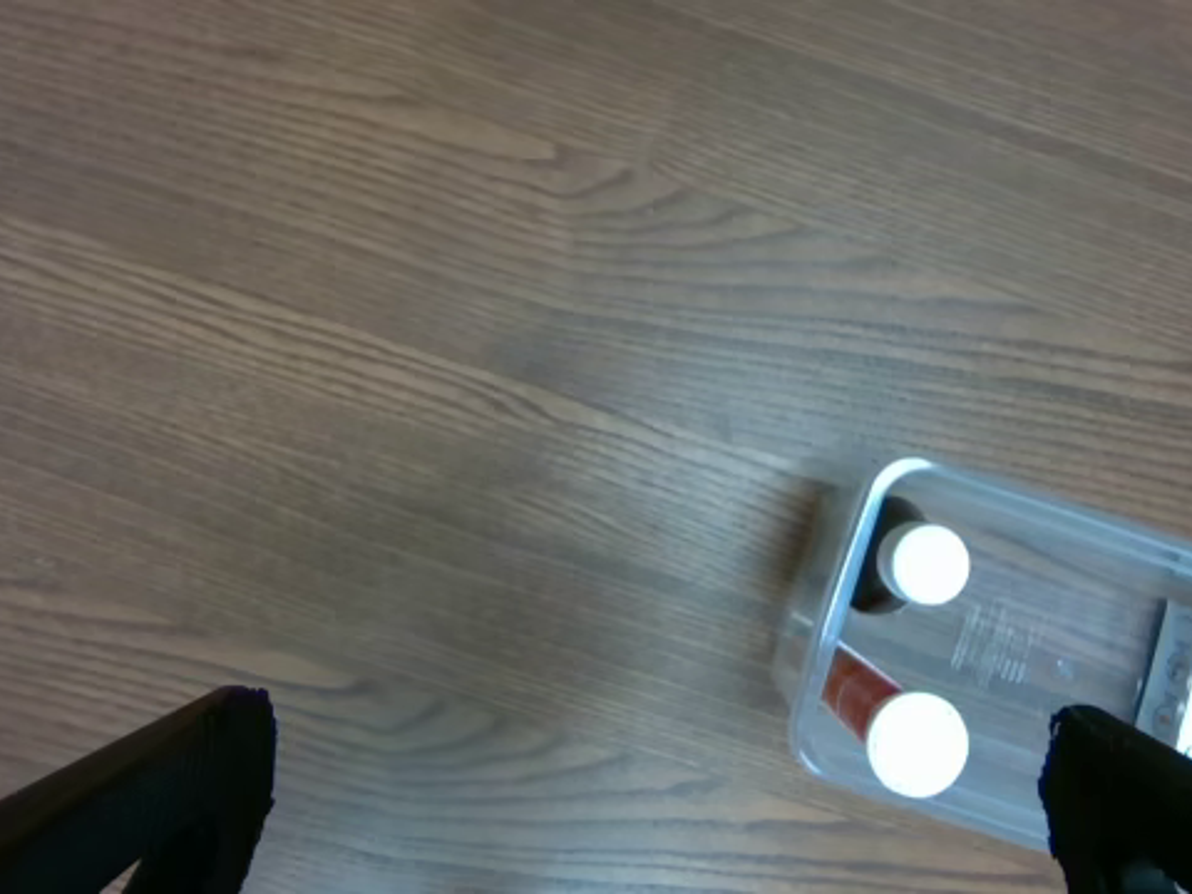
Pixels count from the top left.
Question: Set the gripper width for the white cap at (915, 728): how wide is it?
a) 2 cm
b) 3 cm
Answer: b

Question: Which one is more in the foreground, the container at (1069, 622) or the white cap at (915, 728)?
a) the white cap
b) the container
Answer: a

